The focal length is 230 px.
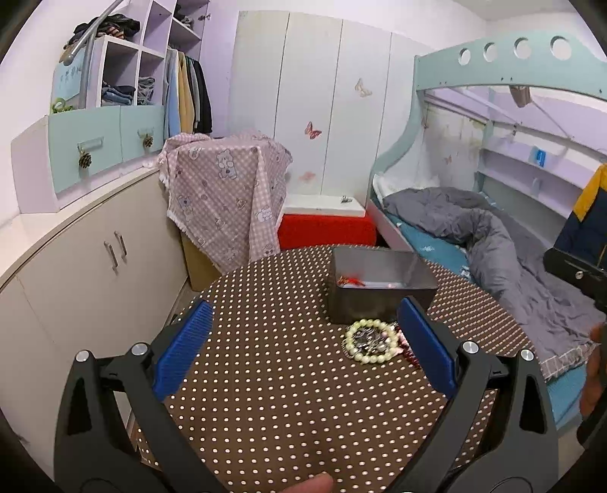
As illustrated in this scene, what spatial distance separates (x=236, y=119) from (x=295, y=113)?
426 mm

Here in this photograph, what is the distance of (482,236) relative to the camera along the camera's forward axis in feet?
3.05

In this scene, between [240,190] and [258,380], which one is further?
[240,190]

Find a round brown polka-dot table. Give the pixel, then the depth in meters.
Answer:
(266,379), 0.213 meters

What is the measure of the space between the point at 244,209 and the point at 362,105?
119.8cm

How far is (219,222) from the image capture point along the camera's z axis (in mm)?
1050

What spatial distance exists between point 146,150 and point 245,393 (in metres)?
1.08

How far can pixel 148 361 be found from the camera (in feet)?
0.19

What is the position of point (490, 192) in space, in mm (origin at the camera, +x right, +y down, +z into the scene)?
(1738, -393, 1663)

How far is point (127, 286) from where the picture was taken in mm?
655

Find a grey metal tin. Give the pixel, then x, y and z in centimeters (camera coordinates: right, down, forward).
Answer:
(379, 300), at (9.3, 8.1, 27.3)

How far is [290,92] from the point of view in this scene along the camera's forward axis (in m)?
1.45

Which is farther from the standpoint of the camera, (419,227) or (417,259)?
(419,227)

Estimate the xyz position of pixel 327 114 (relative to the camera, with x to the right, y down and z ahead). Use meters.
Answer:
(0.166, -0.871, 1.540)

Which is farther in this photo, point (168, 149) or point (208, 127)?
point (208, 127)

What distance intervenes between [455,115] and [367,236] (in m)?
1.37

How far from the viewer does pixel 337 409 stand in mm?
186

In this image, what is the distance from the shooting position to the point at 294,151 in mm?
1651

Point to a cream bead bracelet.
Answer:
(370,341)

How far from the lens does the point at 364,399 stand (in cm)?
19.6
